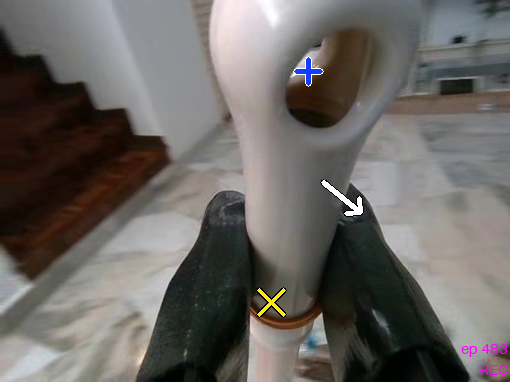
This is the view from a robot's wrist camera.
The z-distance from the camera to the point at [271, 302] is 84 mm.
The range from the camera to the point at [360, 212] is 80 mm.
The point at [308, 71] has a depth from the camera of 64 mm.
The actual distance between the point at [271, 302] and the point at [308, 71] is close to 57 mm.
